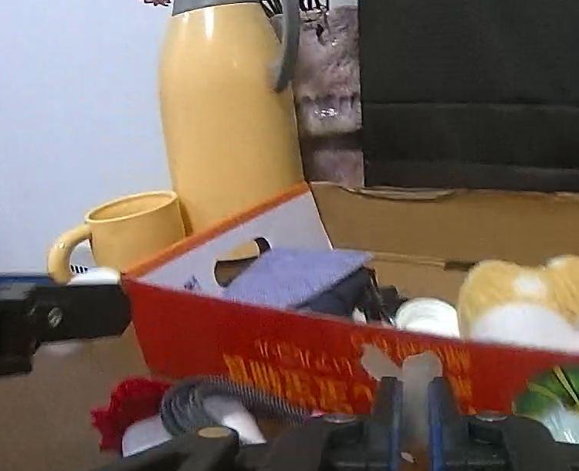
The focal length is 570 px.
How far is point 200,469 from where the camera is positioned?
0.257 ft

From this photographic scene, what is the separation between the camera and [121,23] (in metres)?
0.990

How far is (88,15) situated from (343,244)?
0.813 metres

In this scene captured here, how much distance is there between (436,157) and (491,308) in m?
0.324

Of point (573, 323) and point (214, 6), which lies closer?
point (573, 323)

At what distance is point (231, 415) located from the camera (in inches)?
9.86

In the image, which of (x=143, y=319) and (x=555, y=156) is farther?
(x=555, y=156)

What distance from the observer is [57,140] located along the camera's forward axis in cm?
123.1

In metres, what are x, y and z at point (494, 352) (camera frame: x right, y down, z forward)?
(0.083, 0.048, 0.223)

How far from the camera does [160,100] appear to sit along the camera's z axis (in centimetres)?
57.0

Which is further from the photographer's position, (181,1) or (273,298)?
(181,1)

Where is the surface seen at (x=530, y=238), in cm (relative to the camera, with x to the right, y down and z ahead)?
(18.8, 0.2, 42.5)

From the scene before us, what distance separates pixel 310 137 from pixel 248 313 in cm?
39.8

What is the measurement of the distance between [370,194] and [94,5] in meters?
0.808

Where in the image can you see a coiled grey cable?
(211,403)

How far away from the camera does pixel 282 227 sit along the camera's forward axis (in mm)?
501

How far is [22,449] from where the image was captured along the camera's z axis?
320mm

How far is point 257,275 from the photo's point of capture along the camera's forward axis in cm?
43.5
